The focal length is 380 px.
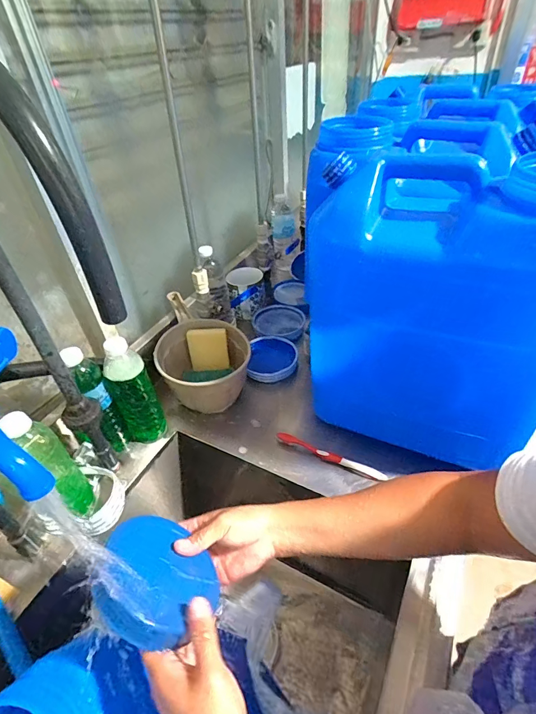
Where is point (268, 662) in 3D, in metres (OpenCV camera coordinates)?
(0.001, 0.580, 0.715)

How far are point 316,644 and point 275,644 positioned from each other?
0.079 meters

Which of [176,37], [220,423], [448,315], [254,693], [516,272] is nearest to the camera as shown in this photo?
[516,272]

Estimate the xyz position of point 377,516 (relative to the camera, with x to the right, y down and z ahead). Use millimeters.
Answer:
(117, 172, 406)

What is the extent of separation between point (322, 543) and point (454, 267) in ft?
1.075

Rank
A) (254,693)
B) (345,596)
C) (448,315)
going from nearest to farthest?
(448,315)
(254,693)
(345,596)

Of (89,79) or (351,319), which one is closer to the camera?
(351,319)

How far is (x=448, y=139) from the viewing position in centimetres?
54.3

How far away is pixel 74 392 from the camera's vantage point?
50.5 cm

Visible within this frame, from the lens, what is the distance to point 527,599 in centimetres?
26.3

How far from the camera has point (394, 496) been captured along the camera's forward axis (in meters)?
0.414

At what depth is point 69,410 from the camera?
52.4 centimetres

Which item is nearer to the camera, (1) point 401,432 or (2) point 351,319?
(2) point 351,319

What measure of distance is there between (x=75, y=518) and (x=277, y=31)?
1.120m

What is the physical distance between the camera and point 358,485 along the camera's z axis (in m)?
0.588

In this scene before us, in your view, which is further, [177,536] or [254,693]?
[254,693]

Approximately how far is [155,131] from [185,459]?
784 millimetres

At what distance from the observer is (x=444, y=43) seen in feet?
5.007

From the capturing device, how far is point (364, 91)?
1.566m

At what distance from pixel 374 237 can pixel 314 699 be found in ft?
2.537

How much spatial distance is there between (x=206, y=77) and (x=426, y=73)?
109.8 centimetres

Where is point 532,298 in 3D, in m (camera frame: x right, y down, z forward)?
(0.264, -0.059, 0.377)

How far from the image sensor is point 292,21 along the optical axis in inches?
60.26
